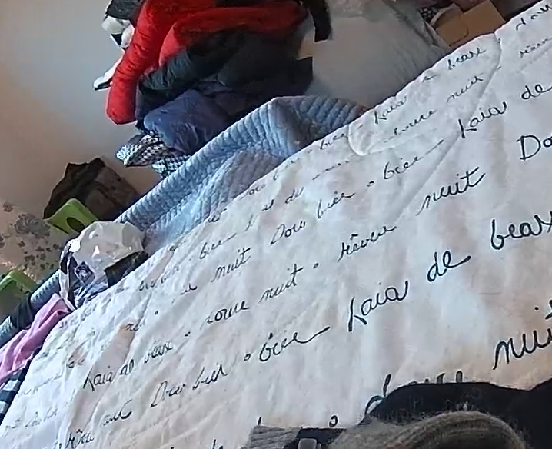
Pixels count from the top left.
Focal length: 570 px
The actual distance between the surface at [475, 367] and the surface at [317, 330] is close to one hundred eleven millimetres.
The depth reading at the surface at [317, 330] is two hundred ninety-seven millimetres.
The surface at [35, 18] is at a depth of two thousand four hundred forty-four millimetres.
